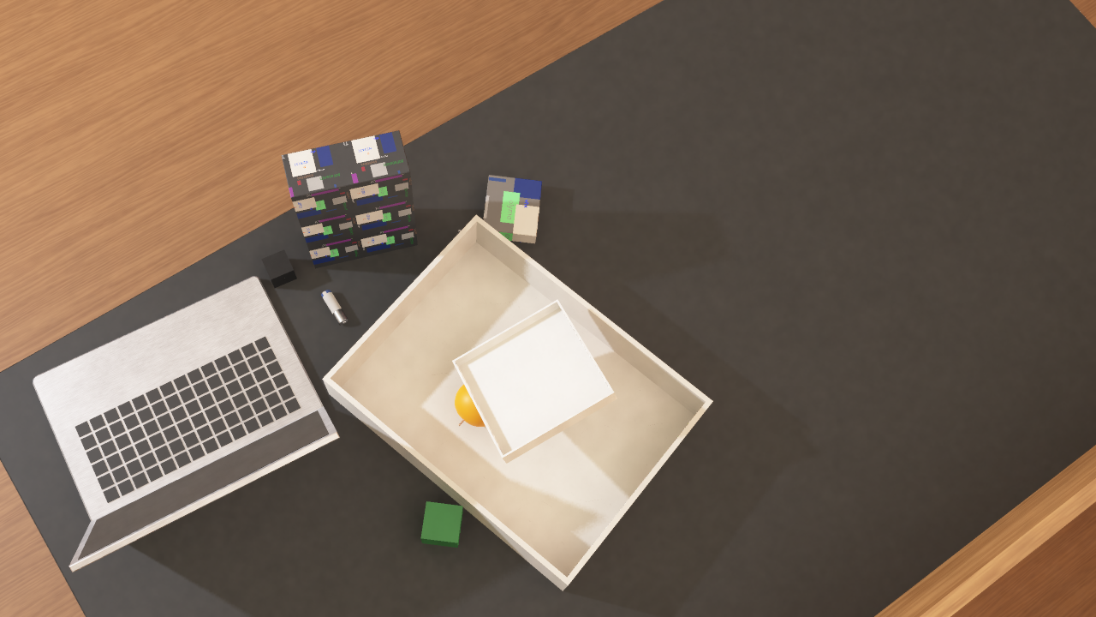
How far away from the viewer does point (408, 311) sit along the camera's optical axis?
1.499 metres

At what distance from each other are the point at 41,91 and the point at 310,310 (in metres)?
1.200

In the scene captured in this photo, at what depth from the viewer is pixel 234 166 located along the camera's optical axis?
2.307 meters

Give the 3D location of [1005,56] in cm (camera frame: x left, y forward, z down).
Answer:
(-71.3, 172.6, -39.1)

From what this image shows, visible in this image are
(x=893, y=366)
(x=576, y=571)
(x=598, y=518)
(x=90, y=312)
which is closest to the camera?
(x=576, y=571)

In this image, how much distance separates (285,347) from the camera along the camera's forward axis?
1.476 m

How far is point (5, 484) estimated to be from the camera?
2.061m

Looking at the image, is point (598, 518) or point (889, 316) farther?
point (889, 316)

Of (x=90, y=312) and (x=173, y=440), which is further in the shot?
(x=90, y=312)

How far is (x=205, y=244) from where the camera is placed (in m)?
2.245

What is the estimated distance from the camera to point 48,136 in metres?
2.298

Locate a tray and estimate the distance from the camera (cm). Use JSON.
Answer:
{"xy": [533, 380], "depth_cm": 140.3}

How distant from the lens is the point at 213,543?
4.586 ft

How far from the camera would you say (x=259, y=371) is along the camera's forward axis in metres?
1.462

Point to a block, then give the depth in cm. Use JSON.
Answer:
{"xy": [442, 524], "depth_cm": 138.1}

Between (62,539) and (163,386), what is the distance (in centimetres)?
22.3

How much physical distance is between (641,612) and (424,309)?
0.493m

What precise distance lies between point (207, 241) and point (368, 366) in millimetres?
911

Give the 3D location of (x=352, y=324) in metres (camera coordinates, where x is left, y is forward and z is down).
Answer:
(0.266, 1.506, 0.022)
